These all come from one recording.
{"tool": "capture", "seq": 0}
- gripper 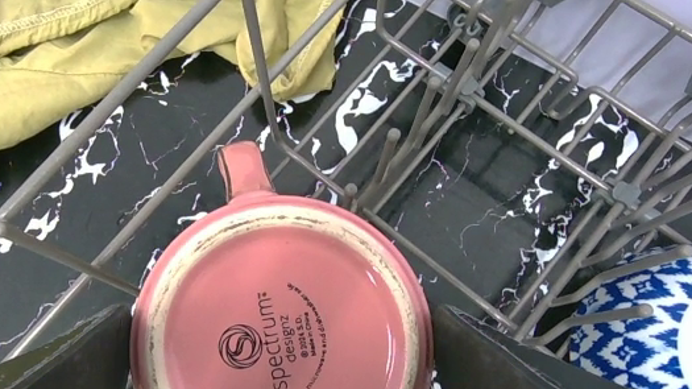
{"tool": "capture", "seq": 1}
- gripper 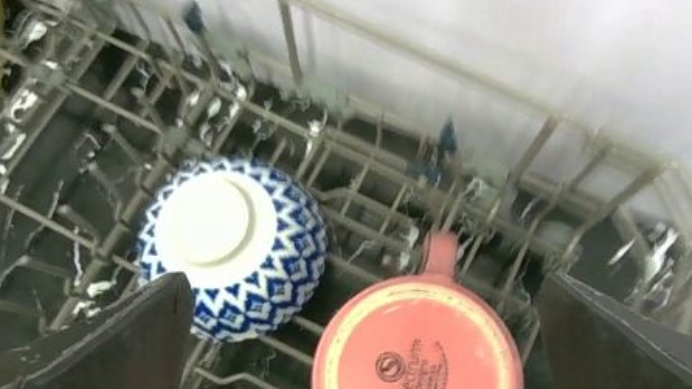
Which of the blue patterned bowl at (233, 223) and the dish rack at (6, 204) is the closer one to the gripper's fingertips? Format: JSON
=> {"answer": "blue patterned bowl"}
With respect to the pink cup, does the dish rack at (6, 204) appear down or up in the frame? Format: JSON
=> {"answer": "up"}
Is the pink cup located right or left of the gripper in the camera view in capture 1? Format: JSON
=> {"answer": "right"}
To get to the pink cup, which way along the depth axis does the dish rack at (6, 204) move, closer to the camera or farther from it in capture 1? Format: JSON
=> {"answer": "closer"}
